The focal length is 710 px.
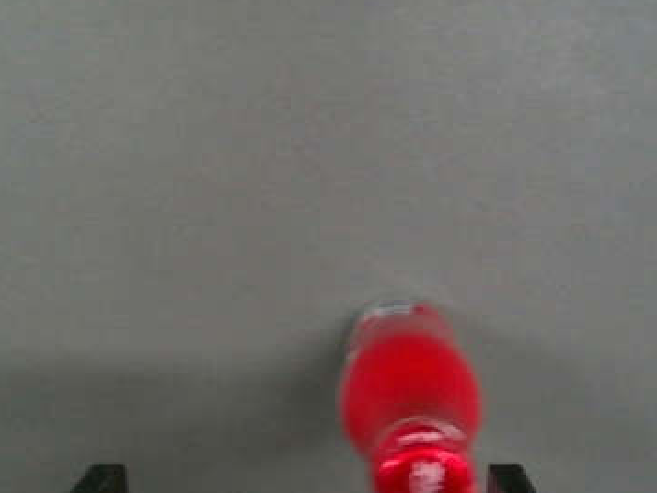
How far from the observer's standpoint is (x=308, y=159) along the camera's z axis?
36.1cm

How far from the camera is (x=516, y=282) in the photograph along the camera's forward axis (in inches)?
14.21

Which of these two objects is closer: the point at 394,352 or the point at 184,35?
the point at 394,352

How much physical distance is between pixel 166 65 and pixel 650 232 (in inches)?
10.25

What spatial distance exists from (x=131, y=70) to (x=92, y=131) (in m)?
0.037

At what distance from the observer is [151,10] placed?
0.360 m

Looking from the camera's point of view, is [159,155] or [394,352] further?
[159,155]

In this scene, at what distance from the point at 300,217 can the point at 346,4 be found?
110 mm

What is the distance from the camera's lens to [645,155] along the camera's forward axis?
1.161ft

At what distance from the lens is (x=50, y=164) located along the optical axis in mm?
367

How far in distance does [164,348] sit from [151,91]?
133 mm

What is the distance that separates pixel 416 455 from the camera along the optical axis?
19.0cm

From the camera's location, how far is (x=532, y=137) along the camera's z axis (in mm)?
356

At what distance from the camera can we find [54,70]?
0.364m

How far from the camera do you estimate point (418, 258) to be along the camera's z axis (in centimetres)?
36.2

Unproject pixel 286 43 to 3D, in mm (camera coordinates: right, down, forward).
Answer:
(-21, -103, 358)

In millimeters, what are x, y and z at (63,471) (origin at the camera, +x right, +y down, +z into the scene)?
(-141, 120, 378)

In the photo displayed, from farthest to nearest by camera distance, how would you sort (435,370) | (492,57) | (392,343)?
(492,57)
(392,343)
(435,370)

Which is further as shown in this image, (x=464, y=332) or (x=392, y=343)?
(x=464, y=332)

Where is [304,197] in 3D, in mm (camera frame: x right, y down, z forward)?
(-12, -25, 363)

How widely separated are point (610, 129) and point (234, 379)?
23.1 centimetres

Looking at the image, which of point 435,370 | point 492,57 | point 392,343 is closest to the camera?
point 435,370

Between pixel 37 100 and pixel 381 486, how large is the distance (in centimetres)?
27.7
